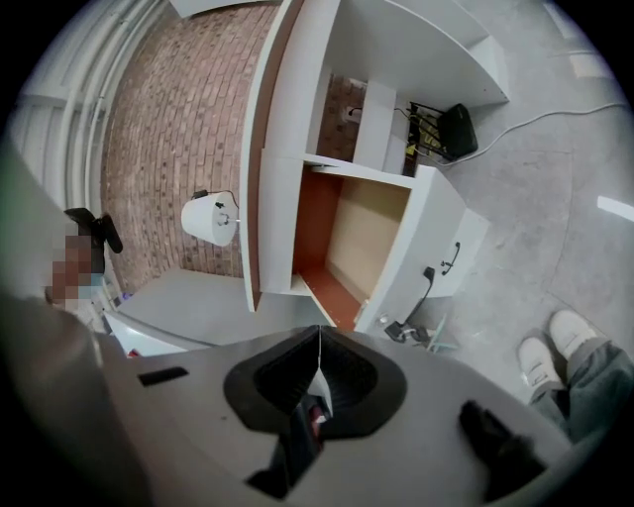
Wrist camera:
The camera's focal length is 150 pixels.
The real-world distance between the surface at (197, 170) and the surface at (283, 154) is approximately 33.4 in.
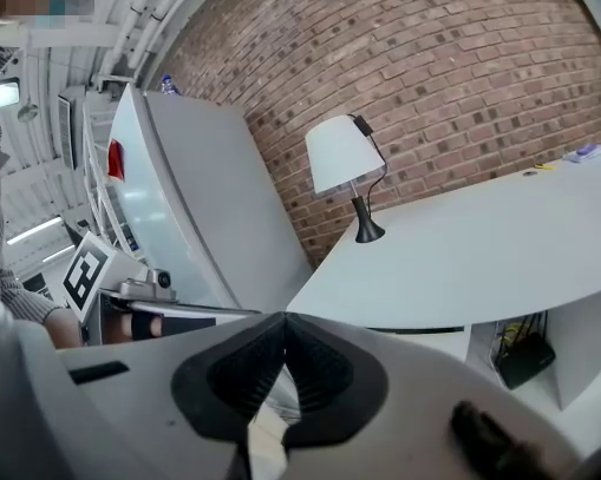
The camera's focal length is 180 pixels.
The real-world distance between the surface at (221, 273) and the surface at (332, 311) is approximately 13.9 in.
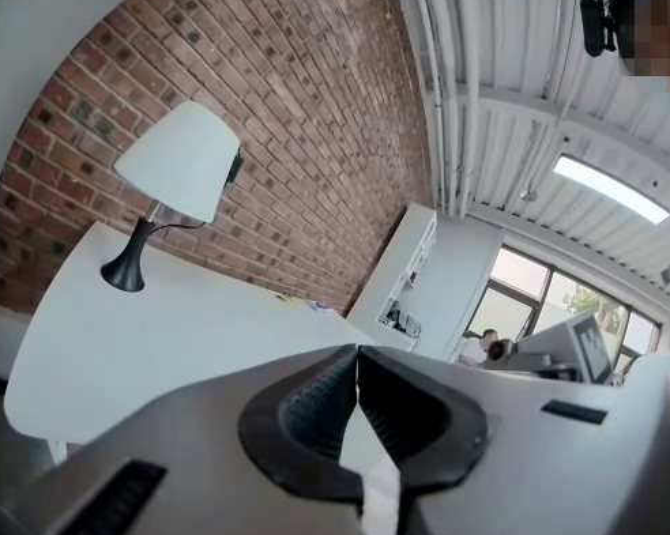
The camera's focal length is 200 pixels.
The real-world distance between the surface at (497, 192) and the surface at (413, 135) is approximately 69.5 in.
